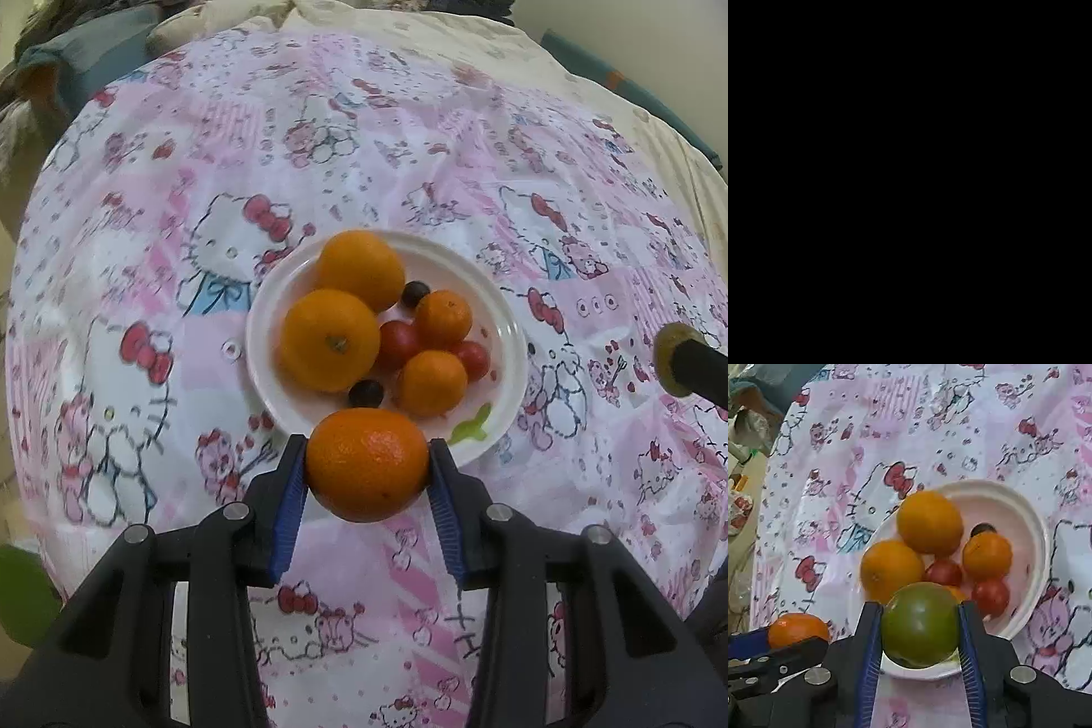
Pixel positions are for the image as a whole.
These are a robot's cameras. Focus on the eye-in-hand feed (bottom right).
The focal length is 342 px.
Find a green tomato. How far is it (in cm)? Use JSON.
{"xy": [920, 625], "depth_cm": 11.3}
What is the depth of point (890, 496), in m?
0.410
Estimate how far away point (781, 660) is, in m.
0.177
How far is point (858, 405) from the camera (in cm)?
53.6
